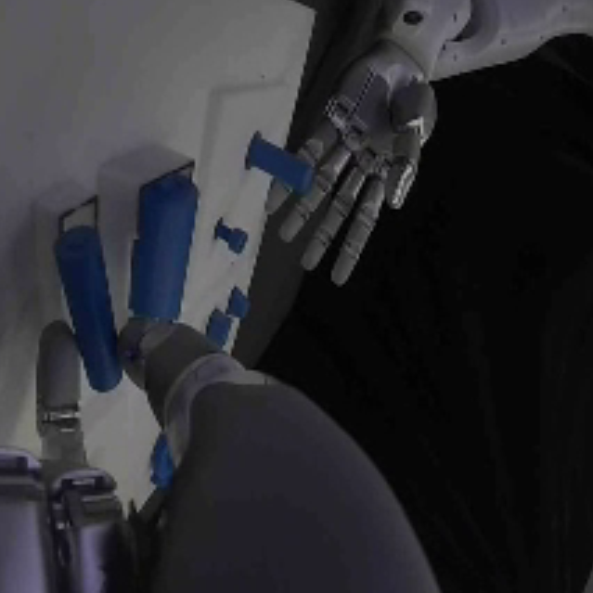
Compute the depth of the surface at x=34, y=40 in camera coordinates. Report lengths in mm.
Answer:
86
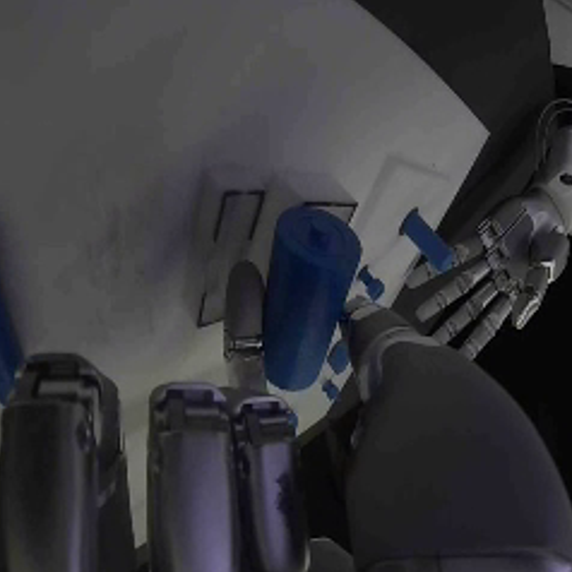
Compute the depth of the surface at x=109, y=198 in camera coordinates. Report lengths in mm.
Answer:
90
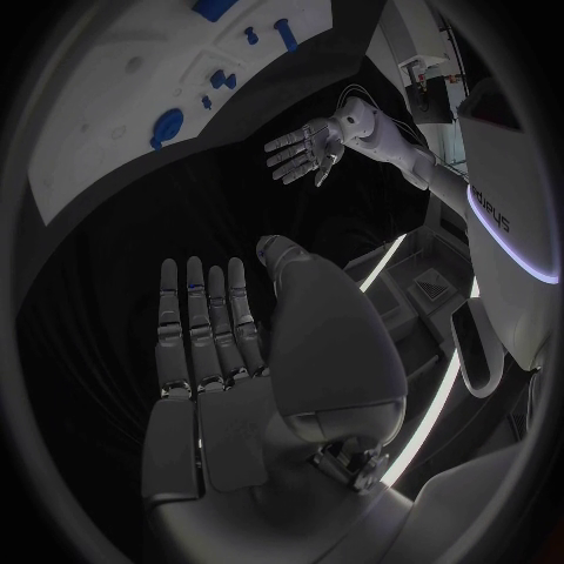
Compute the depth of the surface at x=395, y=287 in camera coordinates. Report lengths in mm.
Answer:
2359
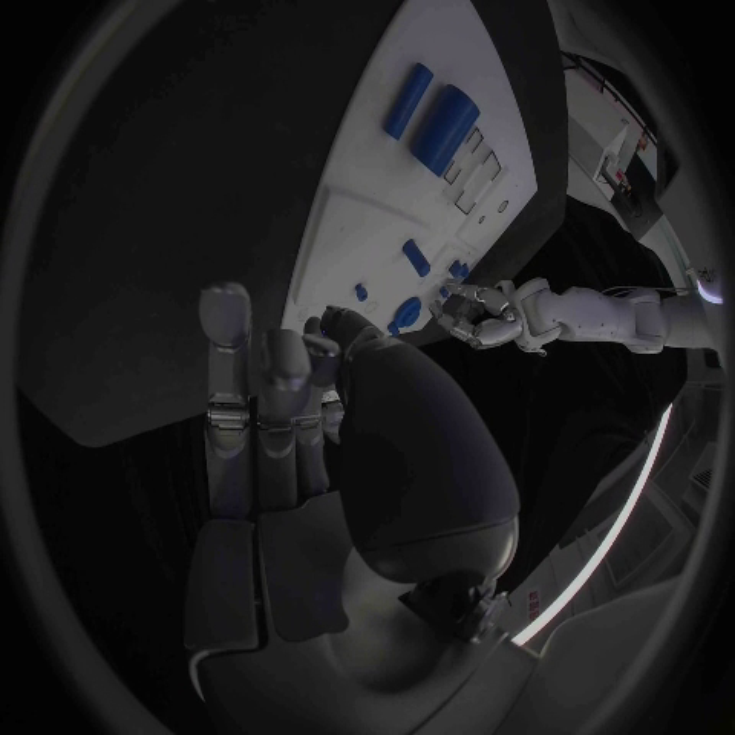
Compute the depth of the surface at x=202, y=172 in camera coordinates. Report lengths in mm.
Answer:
85
